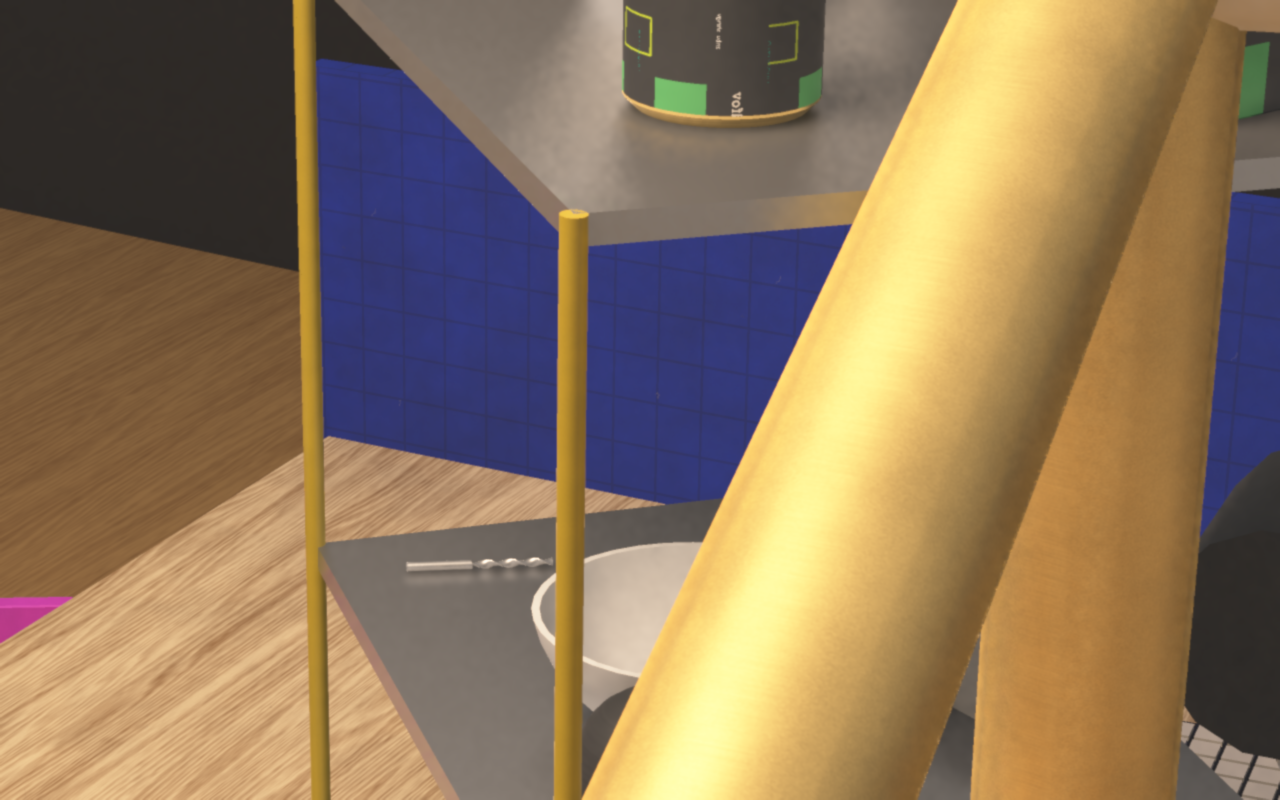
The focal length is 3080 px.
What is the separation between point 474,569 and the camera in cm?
130.5

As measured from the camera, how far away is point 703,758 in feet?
1.92

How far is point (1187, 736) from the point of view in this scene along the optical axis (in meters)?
1.73

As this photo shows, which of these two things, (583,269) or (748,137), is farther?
(748,137)

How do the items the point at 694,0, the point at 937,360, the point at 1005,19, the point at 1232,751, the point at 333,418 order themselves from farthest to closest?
the point at 333,418, the point at 1232,751, the point at 694,0, the point at 1005,19, the point at 937,360

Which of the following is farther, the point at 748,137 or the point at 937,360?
the point at 748,137

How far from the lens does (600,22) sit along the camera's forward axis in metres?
1.12

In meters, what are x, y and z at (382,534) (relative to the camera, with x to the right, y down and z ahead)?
(-0.169, 0.088, 2.019)

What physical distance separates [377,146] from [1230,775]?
74.0cm

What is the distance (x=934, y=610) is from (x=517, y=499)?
57.48 inches

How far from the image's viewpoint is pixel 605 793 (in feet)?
1.94

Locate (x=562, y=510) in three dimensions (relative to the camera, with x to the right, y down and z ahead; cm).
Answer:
(-2.3, 3.3, 93.5)

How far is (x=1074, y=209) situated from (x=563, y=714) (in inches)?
12.42

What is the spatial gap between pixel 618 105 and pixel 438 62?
81mm

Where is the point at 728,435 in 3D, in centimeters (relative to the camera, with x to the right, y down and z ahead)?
(5.8, 2.3, 203.6)

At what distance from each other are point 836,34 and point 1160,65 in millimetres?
368

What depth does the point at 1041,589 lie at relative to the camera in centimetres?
88.9

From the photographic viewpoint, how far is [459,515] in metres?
2.05

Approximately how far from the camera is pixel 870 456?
2.097 feet

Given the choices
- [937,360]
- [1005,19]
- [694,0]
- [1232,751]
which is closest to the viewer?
[937,360]

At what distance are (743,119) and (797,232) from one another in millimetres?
980

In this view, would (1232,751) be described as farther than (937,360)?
Yes

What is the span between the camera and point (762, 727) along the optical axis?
58.9 cm
